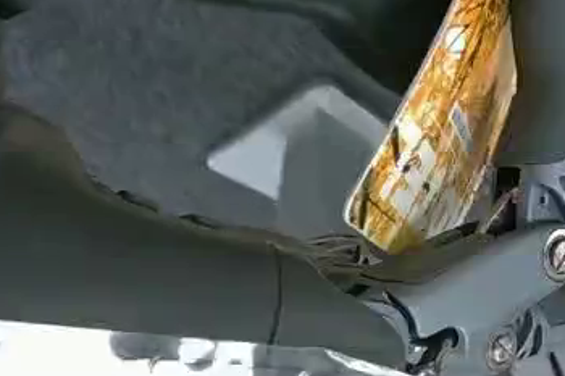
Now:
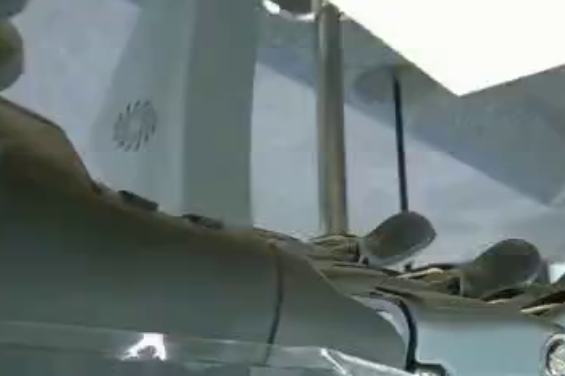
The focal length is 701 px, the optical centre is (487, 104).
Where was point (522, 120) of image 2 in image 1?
out of view
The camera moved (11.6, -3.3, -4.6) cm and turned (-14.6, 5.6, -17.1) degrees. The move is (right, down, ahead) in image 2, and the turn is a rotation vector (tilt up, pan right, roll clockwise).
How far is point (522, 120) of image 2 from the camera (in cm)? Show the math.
In image 1: out of view, so can't triangulate
Estimated depth ≈ 299.0 cm
